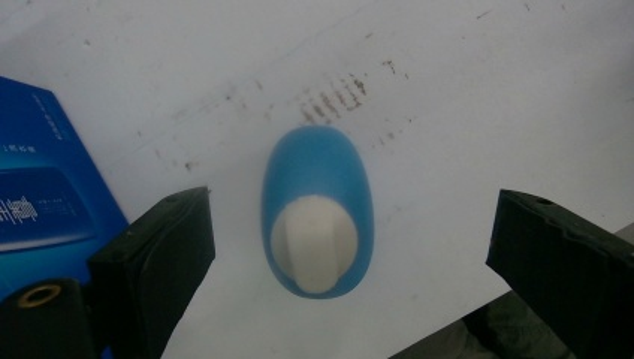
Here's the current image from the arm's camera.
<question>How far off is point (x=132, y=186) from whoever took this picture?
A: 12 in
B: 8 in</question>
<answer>A</answer>
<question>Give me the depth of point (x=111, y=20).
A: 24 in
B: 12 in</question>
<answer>B</answer>
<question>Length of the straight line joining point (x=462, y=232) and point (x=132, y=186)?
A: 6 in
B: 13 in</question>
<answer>B</answer>
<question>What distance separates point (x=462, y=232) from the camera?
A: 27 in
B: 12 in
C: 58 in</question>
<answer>B</answer>
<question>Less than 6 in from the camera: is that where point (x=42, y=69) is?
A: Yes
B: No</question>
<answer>B</answer>
